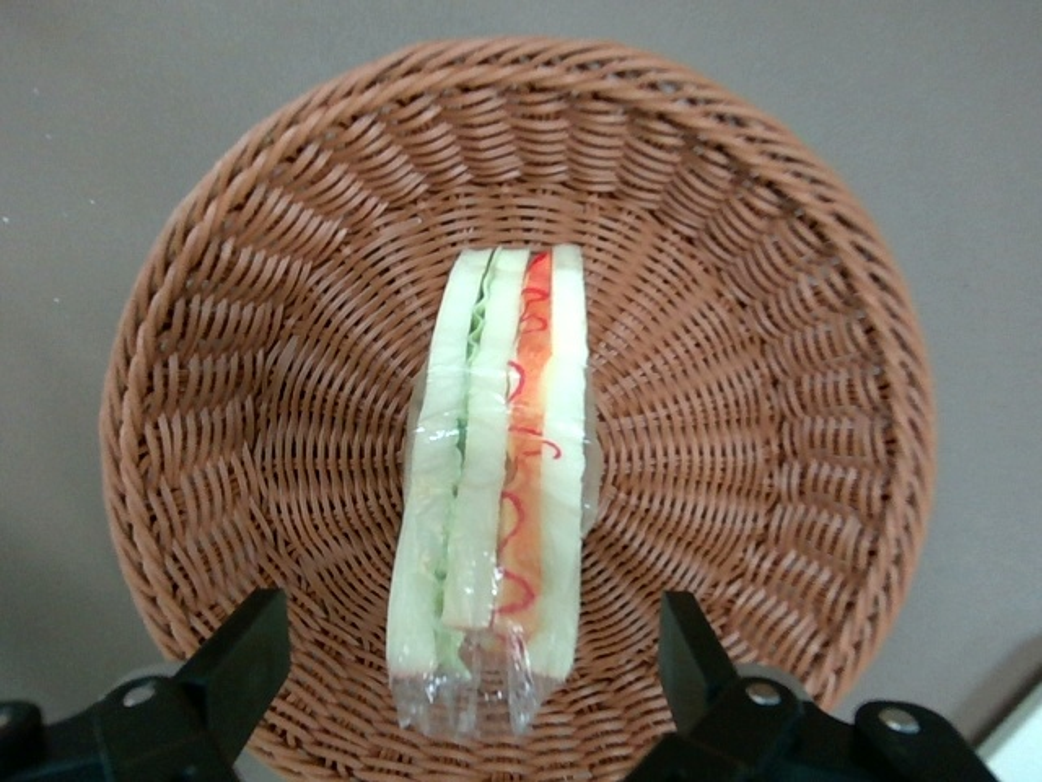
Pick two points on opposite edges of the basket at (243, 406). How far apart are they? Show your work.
Actual size ≈ 28.9 cm
Edge pixels: (101, 409), (933, 409)
Size in the image = 933 − 101 = 832 px
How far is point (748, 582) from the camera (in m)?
0.27
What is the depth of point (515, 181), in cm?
24.8
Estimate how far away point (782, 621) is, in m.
0.25
